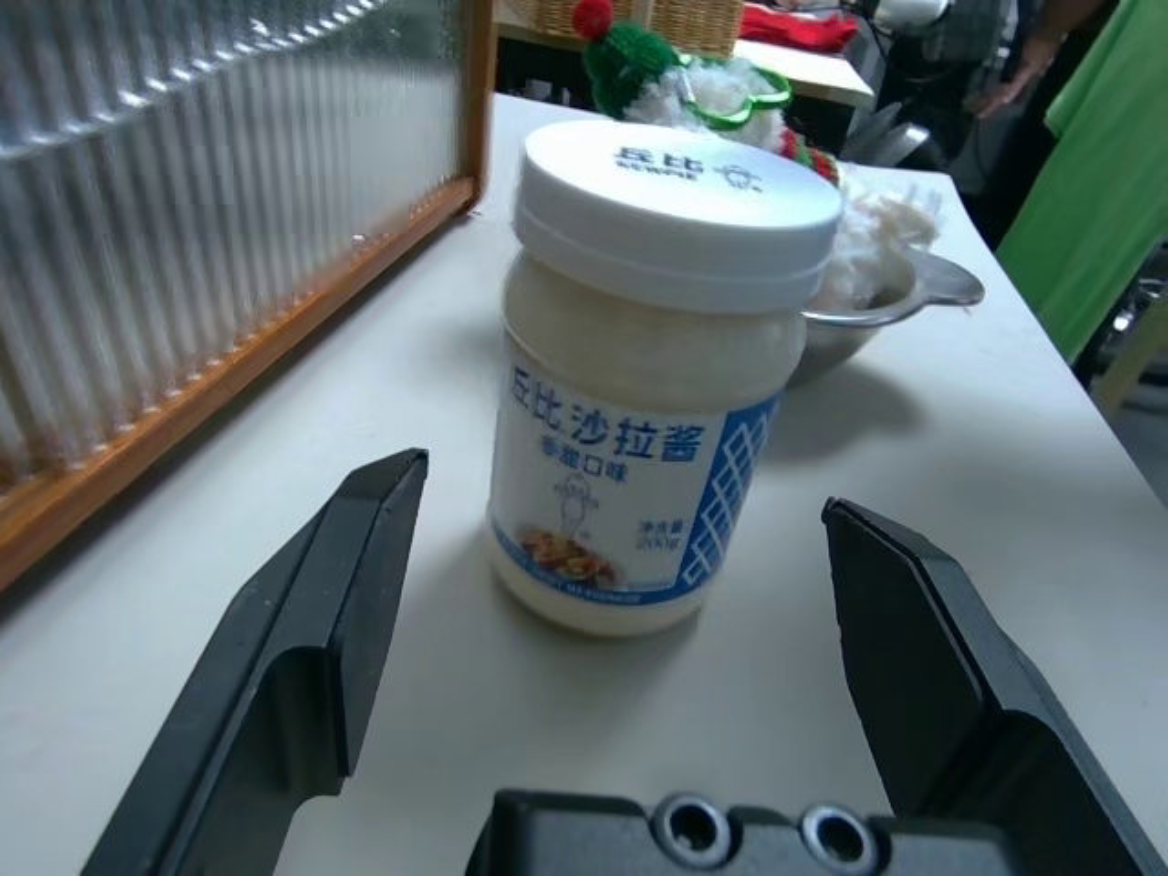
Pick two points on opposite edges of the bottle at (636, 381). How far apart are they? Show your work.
Actual span ≈ 6.0 cm
Edge pixels: (507, 360), (779, 406)
Apparent span = √((779 − 507)² + (406 − 360)²) = 276 px
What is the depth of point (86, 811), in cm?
14.1
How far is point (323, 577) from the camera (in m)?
0.074
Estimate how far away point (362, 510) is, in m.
0.085
